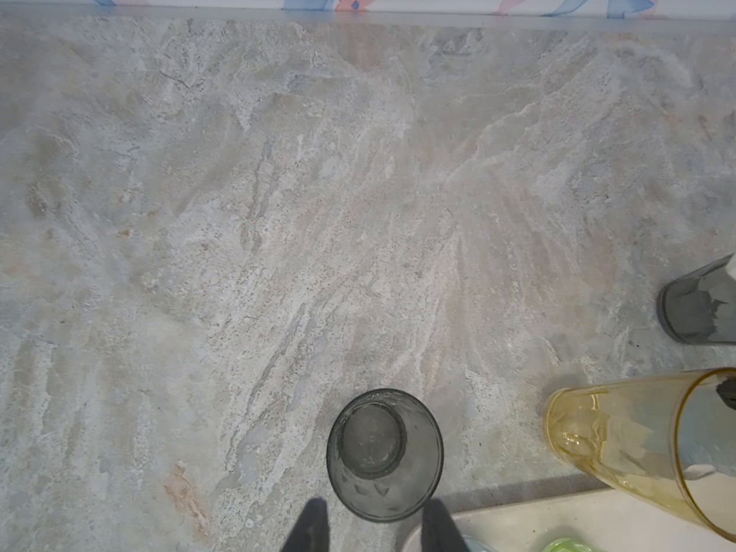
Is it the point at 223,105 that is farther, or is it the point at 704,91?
the point at 704,91

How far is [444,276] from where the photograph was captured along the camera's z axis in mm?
354

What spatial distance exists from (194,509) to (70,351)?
148 millimetres

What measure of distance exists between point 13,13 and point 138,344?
1.004ft

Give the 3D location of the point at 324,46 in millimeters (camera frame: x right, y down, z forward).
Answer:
(-43, -210, 396)

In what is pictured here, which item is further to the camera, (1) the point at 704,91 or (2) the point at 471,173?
(1) the point at 704,91

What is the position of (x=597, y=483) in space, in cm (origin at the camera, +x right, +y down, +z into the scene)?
(19.6, 16.6, 32.5)

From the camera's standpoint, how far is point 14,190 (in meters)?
0.333

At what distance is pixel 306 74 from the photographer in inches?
15.22

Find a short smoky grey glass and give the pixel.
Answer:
(386, 454)

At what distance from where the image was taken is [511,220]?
37.5 cm

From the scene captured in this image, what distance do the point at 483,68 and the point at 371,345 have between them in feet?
0.957

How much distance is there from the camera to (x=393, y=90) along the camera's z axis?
0.393 meters

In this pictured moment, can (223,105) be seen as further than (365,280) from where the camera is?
Yes

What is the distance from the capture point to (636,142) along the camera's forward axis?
1.356 ft

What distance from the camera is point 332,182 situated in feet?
1.193

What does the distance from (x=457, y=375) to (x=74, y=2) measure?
0.488 m

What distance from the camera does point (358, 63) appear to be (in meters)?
0.396
